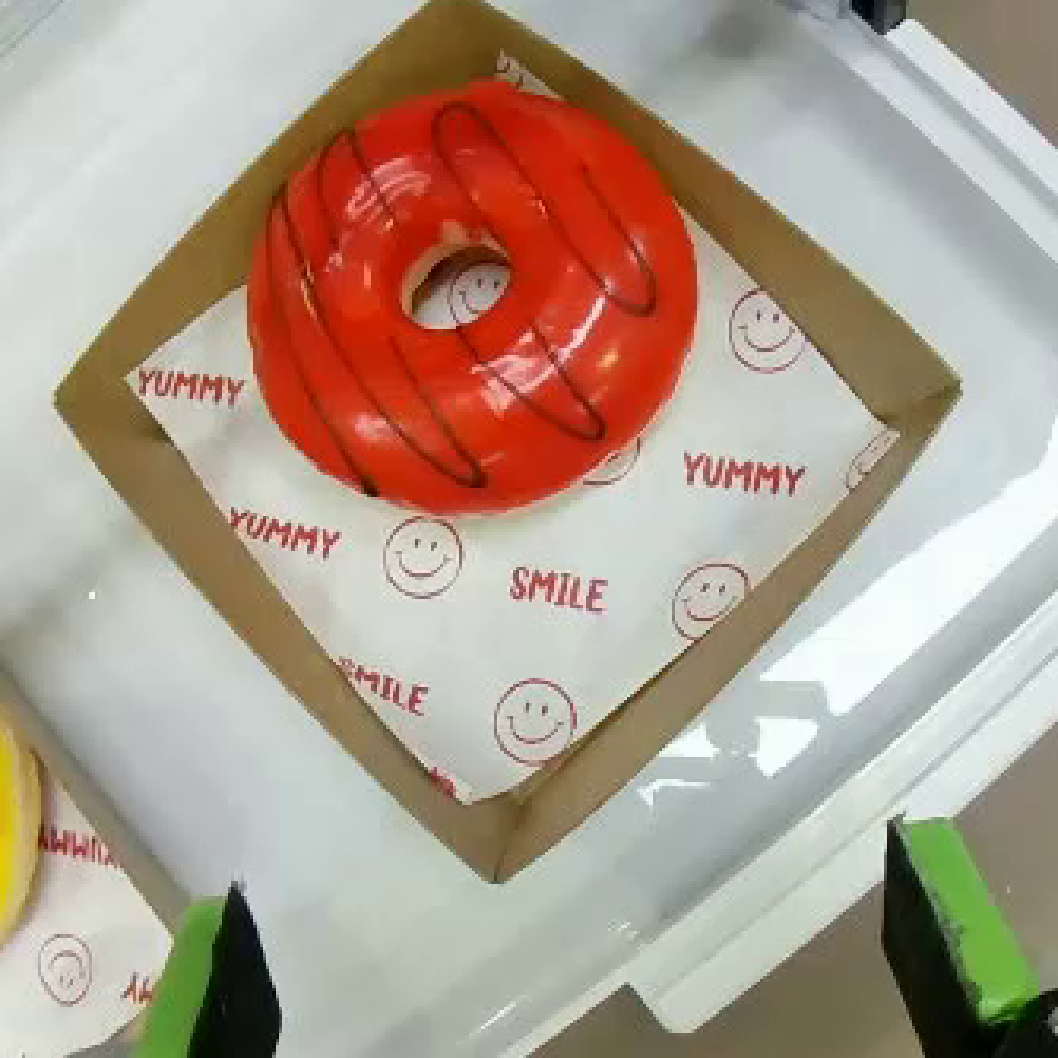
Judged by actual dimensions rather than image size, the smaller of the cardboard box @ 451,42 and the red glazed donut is the red glazed donut.
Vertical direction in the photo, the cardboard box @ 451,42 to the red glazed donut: down.
